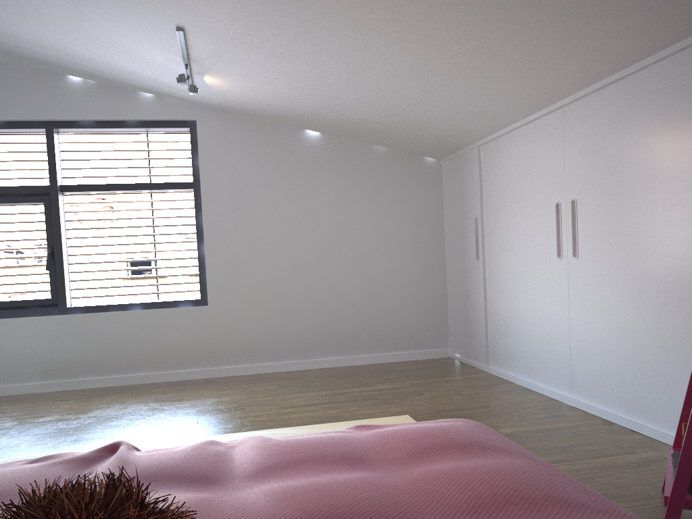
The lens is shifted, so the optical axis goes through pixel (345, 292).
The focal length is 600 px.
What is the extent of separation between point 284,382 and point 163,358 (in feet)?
3.52

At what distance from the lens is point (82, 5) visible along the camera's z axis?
3242mm

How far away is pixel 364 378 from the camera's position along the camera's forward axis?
15.1 ft

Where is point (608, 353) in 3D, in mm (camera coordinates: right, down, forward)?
(1393, 325, 3175)

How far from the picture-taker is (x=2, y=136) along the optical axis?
476cm

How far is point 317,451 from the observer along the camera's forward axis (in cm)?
139

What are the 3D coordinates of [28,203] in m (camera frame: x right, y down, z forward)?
(-2.53, -0.71, 4.77)

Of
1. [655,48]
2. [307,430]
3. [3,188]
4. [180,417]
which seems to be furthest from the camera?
[3,188]

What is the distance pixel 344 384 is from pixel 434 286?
4.67 feet

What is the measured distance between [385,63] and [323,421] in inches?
80.4

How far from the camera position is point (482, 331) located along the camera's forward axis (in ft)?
15.4

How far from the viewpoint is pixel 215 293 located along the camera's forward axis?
4.96 meters

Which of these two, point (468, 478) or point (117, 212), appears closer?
point (468, 478)

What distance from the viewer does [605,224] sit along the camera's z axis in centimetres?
313

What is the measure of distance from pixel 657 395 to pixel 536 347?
3.67 ft

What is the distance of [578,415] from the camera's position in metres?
3.29

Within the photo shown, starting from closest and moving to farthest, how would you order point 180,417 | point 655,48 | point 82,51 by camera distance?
point 655,48 → point 180,417 → point 82,51

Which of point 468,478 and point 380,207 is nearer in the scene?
point 468,478

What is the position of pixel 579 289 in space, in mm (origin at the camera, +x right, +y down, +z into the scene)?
(1326, -16, 3398)

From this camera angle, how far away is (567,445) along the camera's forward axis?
2.80 metres

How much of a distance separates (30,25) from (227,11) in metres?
1.55

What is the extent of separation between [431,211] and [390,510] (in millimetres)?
4444

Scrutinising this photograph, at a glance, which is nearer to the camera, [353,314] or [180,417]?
[180,417]
